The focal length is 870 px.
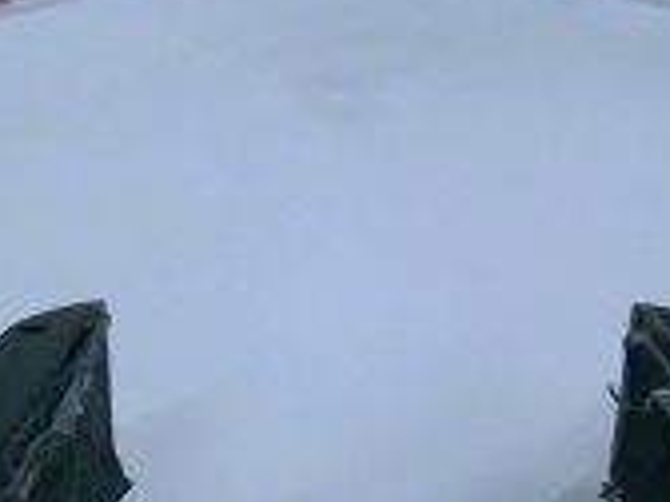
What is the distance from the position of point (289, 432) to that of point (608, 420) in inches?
1.82

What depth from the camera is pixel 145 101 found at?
8.86 inches

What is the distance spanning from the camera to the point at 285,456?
0.395ft

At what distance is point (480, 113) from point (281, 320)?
92 mm

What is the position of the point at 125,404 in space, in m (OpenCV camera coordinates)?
(-0.032, 0.023, 0.129)

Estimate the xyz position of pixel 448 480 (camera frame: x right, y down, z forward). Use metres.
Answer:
(0.015, 0.031, 0.117)

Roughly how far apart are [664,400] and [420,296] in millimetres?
70

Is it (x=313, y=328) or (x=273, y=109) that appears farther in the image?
(x=273, y=109)

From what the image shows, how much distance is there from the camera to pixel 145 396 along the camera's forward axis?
0.131 meters

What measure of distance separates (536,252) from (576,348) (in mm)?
28

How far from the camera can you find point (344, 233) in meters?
0.170

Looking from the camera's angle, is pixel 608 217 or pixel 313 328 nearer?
pixel 313 328

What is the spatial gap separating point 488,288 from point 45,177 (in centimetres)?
10.2

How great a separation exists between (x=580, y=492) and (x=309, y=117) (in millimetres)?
137

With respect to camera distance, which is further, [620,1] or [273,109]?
[620,1]

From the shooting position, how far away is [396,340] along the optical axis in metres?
0.142

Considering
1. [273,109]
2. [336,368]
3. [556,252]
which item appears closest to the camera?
[336,368]

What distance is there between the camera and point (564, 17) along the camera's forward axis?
0.267m

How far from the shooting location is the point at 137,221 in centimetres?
17.5

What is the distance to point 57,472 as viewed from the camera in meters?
0.075

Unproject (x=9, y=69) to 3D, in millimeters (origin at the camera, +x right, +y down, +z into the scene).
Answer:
(-92, -51, 244)

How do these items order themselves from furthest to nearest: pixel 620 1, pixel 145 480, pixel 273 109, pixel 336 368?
pixel 620 1
pixel 273 109
pixel 336 368
pixel 145 480

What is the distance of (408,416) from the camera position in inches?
5.01
